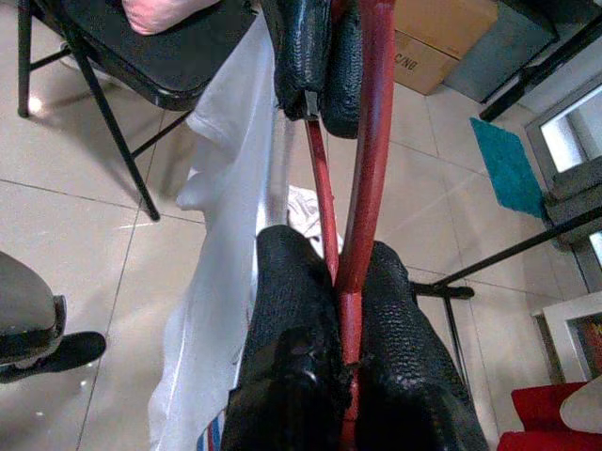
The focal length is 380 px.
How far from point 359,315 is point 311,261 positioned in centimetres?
1.6

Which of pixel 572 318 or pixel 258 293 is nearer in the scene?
pixel 258 293

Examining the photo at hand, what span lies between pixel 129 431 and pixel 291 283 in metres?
0.842

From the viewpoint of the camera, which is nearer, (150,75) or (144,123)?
(150,75)

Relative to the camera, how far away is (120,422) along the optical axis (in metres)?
0.734

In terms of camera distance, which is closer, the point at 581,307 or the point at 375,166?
the point at 375,166

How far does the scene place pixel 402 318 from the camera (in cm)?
6.4

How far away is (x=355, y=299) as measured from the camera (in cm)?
6.6

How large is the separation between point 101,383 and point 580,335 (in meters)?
1.320

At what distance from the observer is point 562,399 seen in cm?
84.5

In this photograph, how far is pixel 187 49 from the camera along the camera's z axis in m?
0.760

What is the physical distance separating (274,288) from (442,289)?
1.187 meters

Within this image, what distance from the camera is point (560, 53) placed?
1480mm

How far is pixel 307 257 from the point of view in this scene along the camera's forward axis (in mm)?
77

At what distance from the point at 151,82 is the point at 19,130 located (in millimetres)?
489

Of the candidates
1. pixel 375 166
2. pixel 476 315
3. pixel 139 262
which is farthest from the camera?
pixel 476 315

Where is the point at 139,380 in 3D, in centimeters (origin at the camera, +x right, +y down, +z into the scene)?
(-33.2, 33.0, 77.8)

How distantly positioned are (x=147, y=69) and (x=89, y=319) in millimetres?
525

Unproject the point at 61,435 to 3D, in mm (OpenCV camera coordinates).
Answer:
(-439, 396, 697)

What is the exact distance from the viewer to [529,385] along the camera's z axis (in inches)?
45.19

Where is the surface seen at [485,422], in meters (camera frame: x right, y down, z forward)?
(0.507, 0.554, 1.033)

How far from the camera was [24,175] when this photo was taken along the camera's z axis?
883 millimetres

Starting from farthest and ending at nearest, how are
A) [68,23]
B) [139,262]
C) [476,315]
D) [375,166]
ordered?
[476,315] → [139,262] → [68,23] → [375,166]
